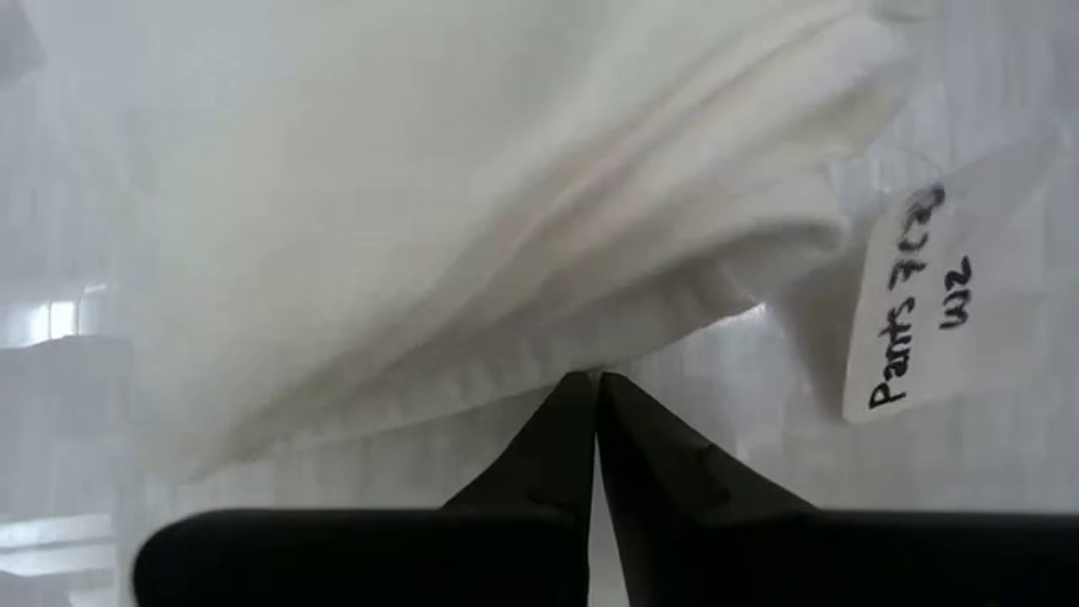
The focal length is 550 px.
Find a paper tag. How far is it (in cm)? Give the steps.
Pixel: (950, 317)
Opposite edges: (863, 273), (1043, 285)
Size in the image = sqrt((1043 - 863)**2 + (285 - 273)**2) = 180 px
Actual size ~ 3.4 cm
Distance from the camera = focal length * actual size / size in the image = 550 * 3.4 / 180 = 10.4 cm
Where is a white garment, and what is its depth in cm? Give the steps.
Pixel: (459, 193)
Opposite edges: (125, 229), (842, 229)
Size in the image = 842 - 125 = 717 px
Actual size ~ 14.8 cm
Distance from the camera = focal length * actual size / size in the image = 550 * 14.8 / 717 = 11.4 cm
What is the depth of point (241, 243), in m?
0.114
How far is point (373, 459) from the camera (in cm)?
11.5
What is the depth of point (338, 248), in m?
0.111
